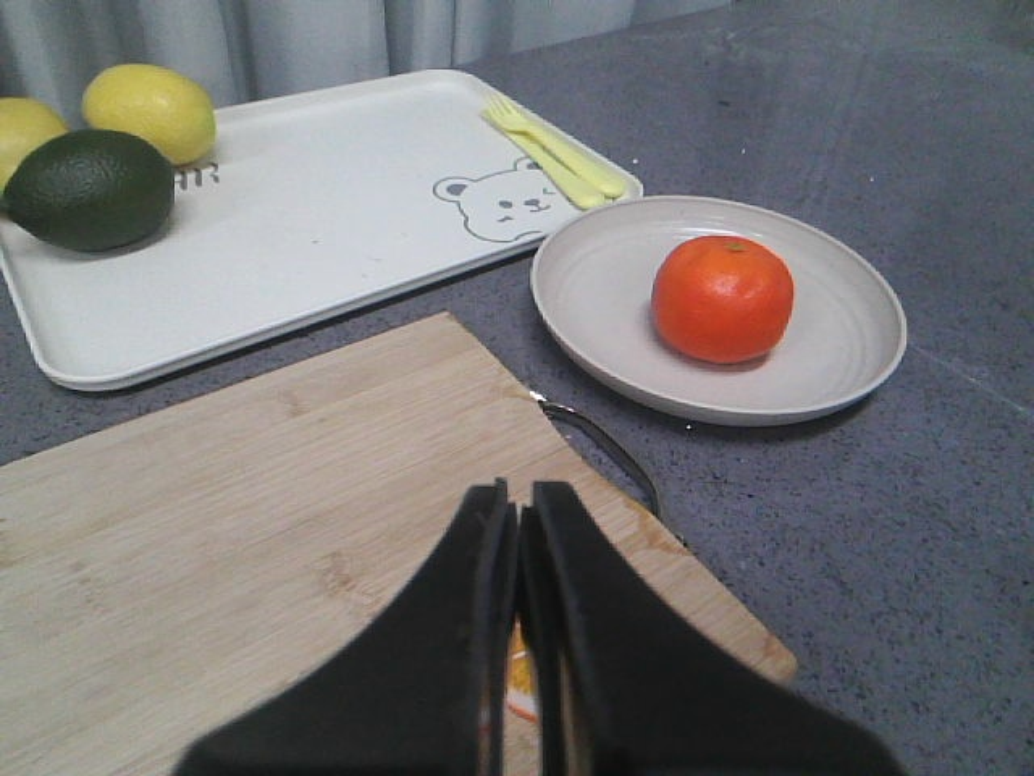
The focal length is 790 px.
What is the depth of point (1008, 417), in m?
0.40
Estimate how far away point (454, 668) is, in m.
0.07
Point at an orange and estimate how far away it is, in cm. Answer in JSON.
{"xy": [722, 290], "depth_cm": 38.5}
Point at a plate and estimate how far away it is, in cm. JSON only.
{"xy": [593, 267], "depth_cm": 47.9}
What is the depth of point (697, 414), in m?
0.37
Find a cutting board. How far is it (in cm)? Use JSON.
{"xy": [199, 548], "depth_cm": 30.2}
